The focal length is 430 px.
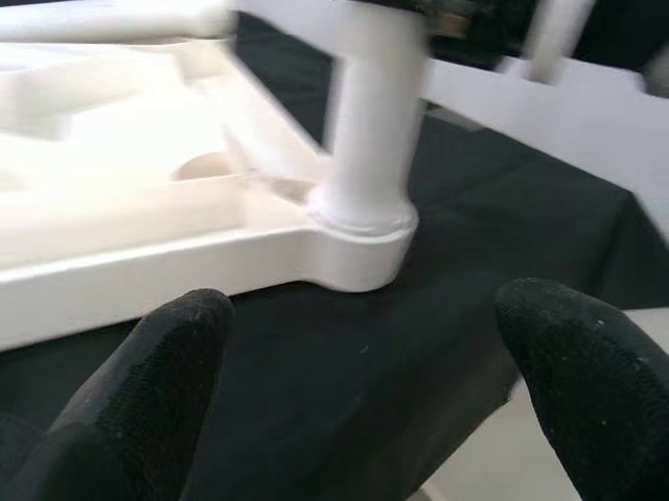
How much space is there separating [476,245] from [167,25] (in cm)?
33.6

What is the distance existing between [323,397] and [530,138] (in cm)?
34.7

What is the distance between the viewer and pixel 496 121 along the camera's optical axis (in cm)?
43.1

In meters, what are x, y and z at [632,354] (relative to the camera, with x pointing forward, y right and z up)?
(0.064, 0.043, -0.016)

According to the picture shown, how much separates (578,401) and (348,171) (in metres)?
0.140

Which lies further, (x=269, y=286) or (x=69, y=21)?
(x=69, y=21)

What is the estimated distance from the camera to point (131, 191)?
19.7 centimetres

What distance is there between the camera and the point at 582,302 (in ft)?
0.259

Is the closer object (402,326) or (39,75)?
(402,326)

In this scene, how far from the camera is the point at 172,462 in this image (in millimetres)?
66

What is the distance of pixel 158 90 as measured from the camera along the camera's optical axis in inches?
14.14

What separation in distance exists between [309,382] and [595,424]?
0.124 m

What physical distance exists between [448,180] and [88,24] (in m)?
0.324

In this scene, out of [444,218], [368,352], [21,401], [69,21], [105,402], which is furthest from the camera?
[69,21]

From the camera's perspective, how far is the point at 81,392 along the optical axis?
64 millimetres

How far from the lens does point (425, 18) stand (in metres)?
0.156

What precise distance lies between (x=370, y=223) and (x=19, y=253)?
152mm

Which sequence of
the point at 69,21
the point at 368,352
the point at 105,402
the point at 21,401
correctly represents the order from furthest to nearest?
1. the point at 69,21
2. the point at 368,352
3. the point at 21,401
4. the point at 105,402

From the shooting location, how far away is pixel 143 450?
0.060 meters

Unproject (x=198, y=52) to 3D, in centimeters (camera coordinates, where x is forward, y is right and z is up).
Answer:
(40.4, -13.5, 18.5)

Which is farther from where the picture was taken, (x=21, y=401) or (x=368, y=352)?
(x=368, y=352)

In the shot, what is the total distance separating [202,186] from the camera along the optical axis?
0.210 metres

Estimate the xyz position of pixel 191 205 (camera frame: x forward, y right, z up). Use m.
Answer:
(0.209, -0.073, 0.021)
